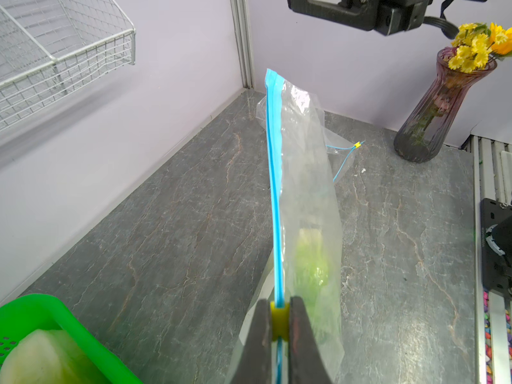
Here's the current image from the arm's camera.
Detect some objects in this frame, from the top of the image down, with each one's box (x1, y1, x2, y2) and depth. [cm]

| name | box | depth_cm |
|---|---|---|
| yellow flower | [471, 33, 489, 54] | 35.2 |
| yellow flower | [456, 45, 471, 59] | 36.4 |
| purple glass vase | [394, 47, 497, 163] | 50.8 |
| yellow flower | [474, 53, 489, 68] | 35.5 |
| yellow flower | [449, 55, 464, 70] | 36.7 |
| yellow flower | [460, 60, 476, 73] | 36.9 |

